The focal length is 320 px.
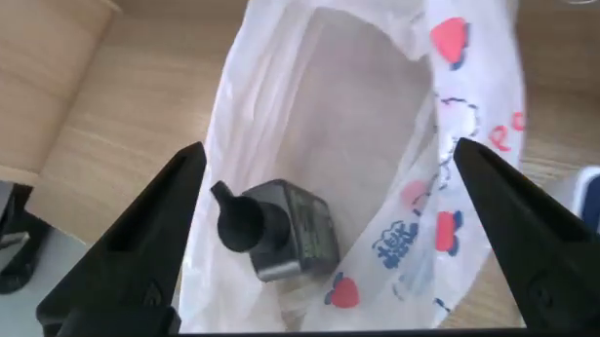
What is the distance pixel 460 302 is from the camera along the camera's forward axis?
24.1 cm

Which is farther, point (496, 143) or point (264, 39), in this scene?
point (264, 39)

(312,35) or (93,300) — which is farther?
(312,35)

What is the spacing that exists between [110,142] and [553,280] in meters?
0.483

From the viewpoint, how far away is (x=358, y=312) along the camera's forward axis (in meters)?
0.247

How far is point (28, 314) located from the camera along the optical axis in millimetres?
1393

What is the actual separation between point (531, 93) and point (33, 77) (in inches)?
23.35

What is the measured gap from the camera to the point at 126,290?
66 mm

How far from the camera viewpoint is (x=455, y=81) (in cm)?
20.3

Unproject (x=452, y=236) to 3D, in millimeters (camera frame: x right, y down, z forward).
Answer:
(97, 43, 202)

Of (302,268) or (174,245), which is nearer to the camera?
(174,245)

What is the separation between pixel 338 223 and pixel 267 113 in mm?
116

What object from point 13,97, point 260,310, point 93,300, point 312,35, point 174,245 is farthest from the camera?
point 13,97

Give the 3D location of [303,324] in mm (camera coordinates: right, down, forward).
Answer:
(3, 125, 255)

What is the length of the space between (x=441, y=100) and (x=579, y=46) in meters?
0.152

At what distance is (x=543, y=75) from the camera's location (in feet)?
0.869

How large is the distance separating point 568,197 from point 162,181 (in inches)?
8.83

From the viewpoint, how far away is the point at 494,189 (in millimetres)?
94

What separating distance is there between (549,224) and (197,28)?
461 mm

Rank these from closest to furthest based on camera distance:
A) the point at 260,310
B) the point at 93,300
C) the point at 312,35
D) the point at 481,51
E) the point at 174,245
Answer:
1. the point at 93,300
2. the point at 174,245
3. the point at 481,51
4. the point at 260,310
5. the point at 312,35

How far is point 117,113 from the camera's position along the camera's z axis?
44.6 cm

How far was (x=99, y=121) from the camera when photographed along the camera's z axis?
1.496 ft

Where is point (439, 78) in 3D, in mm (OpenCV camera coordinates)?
(93, -60, 212)
